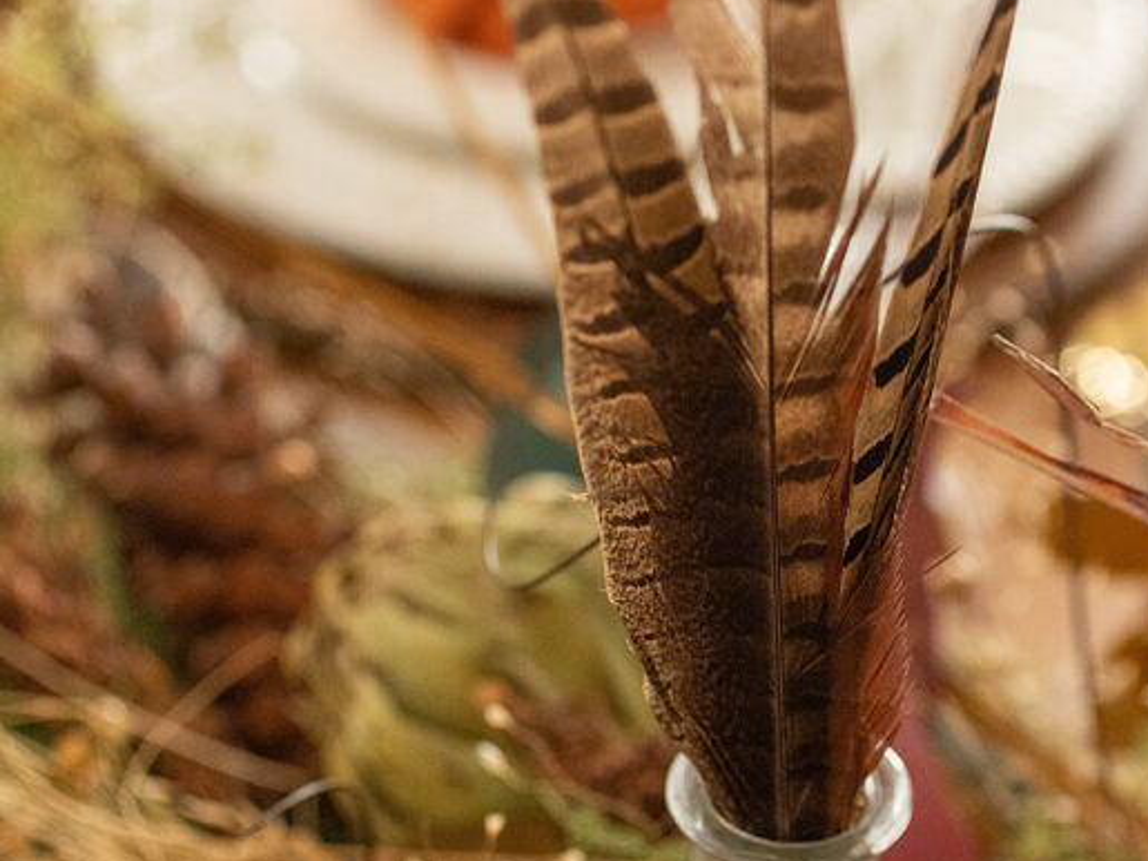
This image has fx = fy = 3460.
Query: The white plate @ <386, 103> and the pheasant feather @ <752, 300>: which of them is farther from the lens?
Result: The more distant is the white plate.
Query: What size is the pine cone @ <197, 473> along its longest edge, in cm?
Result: Around 10.3 cm, longest side.
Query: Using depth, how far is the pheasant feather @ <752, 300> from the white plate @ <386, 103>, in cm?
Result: Looks like 37.3 cm.
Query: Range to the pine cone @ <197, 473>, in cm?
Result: It's about 64.3 cm away.
